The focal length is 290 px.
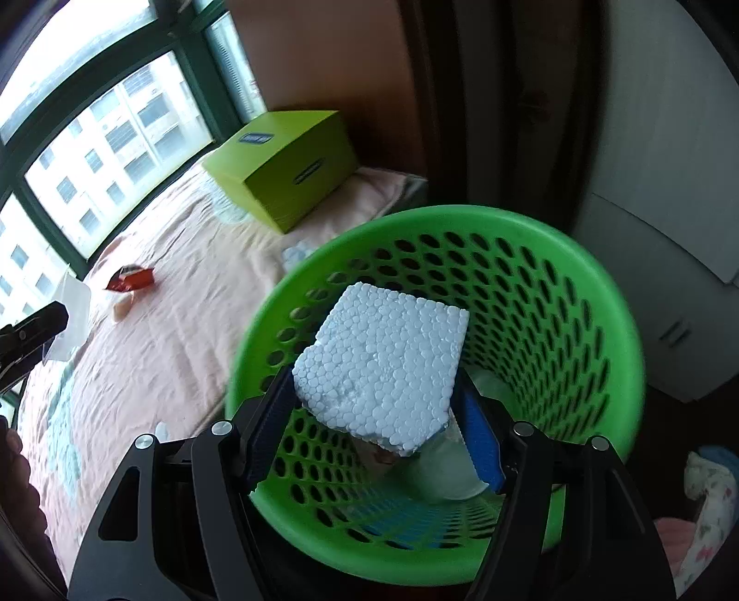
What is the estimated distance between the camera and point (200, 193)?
19.27 inches

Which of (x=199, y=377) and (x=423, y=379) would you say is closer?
(x=423, y=379)

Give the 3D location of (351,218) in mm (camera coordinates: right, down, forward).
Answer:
(-22, -86, 298)

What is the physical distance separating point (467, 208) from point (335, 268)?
0.420 ft

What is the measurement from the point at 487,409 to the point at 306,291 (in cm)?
19.1

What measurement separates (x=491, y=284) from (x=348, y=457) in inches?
8.81

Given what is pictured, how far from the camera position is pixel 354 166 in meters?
0.338

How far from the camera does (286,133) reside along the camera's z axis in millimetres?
279

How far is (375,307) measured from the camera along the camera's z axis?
120 mm

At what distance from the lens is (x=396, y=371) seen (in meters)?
0.103

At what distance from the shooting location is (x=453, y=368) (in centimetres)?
10.2

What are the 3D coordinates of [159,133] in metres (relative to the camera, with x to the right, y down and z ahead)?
(-0.630, -0.488, 0.557)

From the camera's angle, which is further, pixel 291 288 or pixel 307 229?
pixel 307 229

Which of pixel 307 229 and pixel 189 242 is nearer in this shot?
pixel 307 229

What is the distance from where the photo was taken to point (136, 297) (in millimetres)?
338

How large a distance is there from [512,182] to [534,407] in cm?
51.2

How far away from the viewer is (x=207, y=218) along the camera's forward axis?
1.332ft

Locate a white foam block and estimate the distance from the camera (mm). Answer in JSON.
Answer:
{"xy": [384, 356], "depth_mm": 108}
